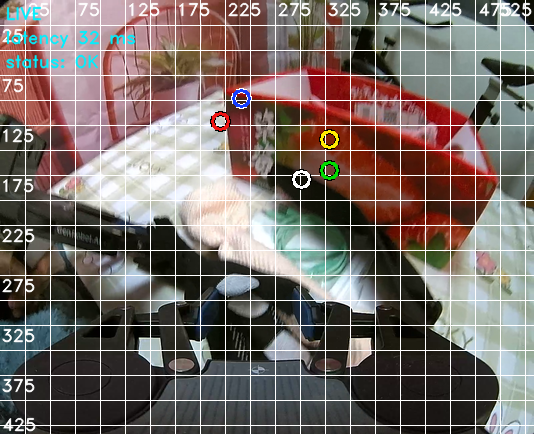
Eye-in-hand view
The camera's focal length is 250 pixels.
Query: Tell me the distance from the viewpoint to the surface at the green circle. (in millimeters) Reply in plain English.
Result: The surface at the green circle appears at a camera distance of 249 mm.
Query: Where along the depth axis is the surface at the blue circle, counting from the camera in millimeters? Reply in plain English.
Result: From the lens, the surface at the blue circle is about 254 mm away.
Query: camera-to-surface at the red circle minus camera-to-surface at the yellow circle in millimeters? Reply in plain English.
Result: Measured from the camera, the surface at the red circle sits behind the surface at the yellow circle by 281 mm.
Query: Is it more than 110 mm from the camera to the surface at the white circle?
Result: Yes
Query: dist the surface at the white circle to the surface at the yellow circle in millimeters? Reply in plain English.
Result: Measured point to point, the surface at the white circle and the surface at the yellow circle are 50 mm apart.
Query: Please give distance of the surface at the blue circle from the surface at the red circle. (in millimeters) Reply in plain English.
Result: The distance separating the surface at the blue circle and the surface at the red circle is roughly 276 mm.
